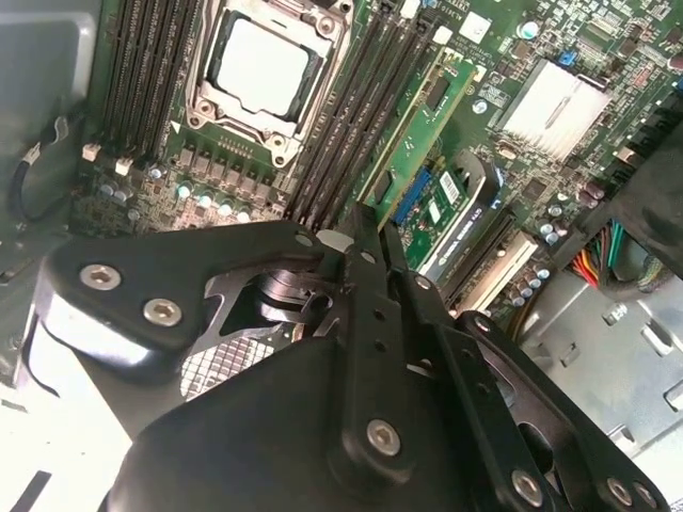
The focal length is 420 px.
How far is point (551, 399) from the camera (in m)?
0.100
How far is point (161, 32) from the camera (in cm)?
22.9
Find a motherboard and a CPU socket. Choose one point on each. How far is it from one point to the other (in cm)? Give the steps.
Motherboard: pixel (487, 122), depth ~ 24.9 cm
CPU socket: pixel (269, 58), depth ~ 22.9 cm
Offset in the image plane ~ 12.9 cm
Depth offset = 24.9 - 22.9 = 2.0 cm
Straight-line distance = sqrt(offset in the image plane**2 + depth offset**2) = sqrt(12.9**2 + 2.0**2) = 13.1 cm
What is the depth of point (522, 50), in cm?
22.6
